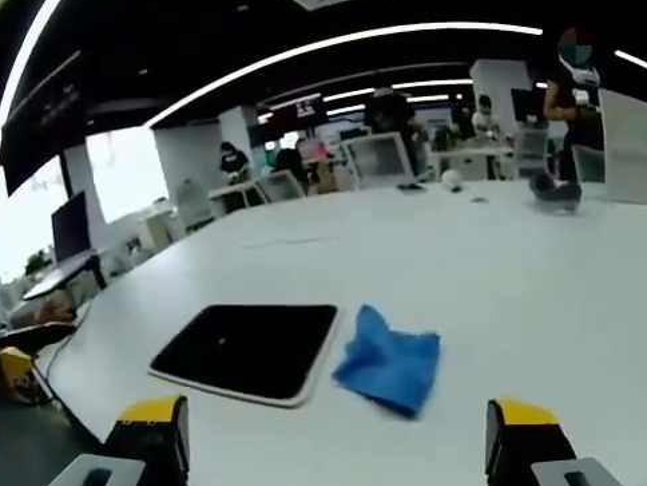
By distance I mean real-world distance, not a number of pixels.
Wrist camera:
Length of the straight line joining the point at (412, 470) and the point at (143, 320)? Reply in plain English. From the point at (412, 470) to the point at (143, 320) it is 0.50 metres.
If I'm looking through this camera, how far away is the point at (532, 115)? Reply in plain English. The point at (532, 115) sits 2.81 metres from the camera.
Which one is closer to the lens, the point at (412, 470) or the point at (171, 188), in this image? Reply in plain English. Between the point at (412, 470) and the point at (171, 188), the one more in the foreground is the point at (412, 470).
Find the distance between the point at (143, 320) and the camera. Reply in plain English. The point at (143, 320) appears at a camera distance of 0.44 metres.
The point at (455, 62) is how far from the camera? Reply in plain English. In this image, the depth of the point at (455, 62) is roughly 4.49 metres.
checking depth order, the point at (193, 473) or the point at (98, 168) nearer the camera? Reply in plain English. Comparing the point at (193, 473) and the point at (98, 168), the smaller distance from the camera belongs to the point at (193, 473).
